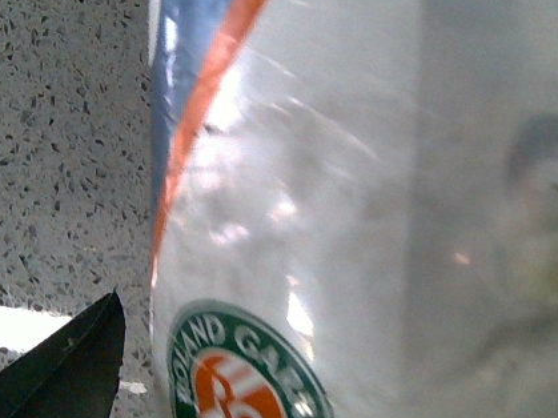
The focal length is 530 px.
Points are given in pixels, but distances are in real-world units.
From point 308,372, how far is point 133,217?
82 mm

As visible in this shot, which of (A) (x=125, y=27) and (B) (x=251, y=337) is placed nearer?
(B) (x=251, y=337)

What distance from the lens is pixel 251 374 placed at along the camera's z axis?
0.070m

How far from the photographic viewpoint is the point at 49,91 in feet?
0.438

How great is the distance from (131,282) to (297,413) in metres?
0.082

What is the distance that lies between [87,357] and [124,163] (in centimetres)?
6.0

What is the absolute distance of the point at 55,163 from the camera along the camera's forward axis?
0.137 meters

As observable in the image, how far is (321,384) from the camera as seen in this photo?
0.216ft

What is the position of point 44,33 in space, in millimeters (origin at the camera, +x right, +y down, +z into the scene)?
(-58, -43, 131)

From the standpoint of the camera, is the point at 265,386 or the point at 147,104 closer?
the point at 265,386

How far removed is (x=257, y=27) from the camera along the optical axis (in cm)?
6.7

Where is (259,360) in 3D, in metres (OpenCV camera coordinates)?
(-0.003, 0.019, 0.069)

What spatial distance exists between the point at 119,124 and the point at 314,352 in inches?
3.46

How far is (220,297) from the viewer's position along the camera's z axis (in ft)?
0.233

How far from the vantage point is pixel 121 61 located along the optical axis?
0.422ft

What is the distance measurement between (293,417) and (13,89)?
11.3 cm

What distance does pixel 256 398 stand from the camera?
7.0cm

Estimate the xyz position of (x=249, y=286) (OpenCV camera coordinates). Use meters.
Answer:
(-0.004, 0.010, 0.069)

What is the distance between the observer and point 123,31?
12.7 centimetres

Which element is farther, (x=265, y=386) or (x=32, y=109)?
(x=32, y=109)
